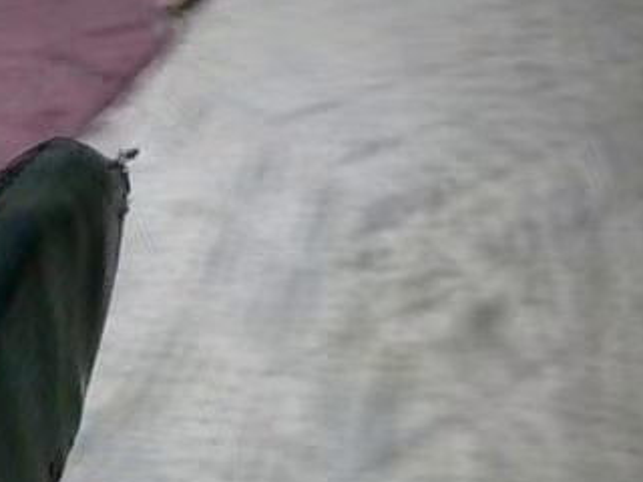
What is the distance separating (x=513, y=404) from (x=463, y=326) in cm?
7.3

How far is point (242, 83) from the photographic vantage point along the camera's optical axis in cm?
86.6

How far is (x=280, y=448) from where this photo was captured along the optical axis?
0.516 metres

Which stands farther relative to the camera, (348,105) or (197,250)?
(348,105)

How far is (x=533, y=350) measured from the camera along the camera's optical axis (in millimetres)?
587

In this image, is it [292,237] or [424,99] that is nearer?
[292,237]

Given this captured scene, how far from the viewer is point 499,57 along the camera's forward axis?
3.072ft

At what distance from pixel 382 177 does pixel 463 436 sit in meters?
0.282

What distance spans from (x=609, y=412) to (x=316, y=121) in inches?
15.77

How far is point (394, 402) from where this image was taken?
54.6 centimetres

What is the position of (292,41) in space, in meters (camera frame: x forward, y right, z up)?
(0.947, -0.034, 0.237)

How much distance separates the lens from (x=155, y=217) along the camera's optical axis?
683 millimetres

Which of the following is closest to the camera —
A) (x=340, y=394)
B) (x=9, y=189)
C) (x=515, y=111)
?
(x=9, y=189)

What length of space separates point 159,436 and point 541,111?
20.93 inches

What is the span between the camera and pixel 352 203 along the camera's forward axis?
27.97 inches

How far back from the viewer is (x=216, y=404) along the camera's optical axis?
0.539m

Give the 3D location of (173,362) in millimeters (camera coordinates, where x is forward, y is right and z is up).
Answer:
(566, -100, -81)

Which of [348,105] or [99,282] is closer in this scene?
[99,282]

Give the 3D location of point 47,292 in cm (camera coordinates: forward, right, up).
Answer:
(7.7, -2.5, -0.5)

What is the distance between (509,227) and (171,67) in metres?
0.420

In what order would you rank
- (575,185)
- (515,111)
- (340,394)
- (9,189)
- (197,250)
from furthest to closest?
(515,111) → (575,185) → (197,250) → (340,394) → (9,189)

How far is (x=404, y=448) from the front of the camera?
51.9 centimetres

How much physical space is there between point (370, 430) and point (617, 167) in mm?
396
